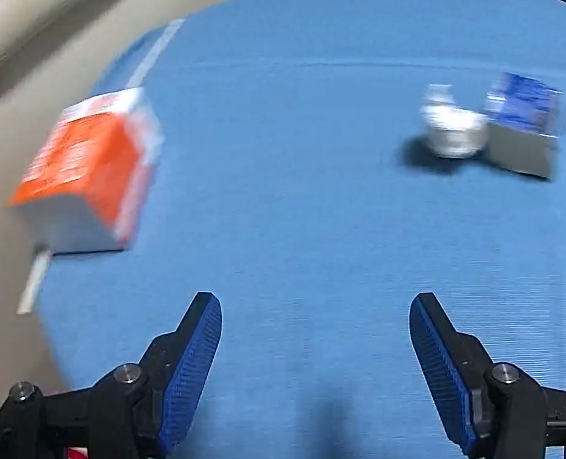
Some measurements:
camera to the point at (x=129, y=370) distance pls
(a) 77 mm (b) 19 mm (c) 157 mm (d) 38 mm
a
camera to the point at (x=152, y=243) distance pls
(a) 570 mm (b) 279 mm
b
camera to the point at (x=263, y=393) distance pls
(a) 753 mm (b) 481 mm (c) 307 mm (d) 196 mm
d
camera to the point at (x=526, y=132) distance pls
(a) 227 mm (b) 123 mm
a
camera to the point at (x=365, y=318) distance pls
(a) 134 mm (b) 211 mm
b
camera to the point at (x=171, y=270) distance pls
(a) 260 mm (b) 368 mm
a
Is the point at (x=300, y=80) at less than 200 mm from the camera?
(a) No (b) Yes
a
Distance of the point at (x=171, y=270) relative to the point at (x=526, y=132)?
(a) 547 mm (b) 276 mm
b
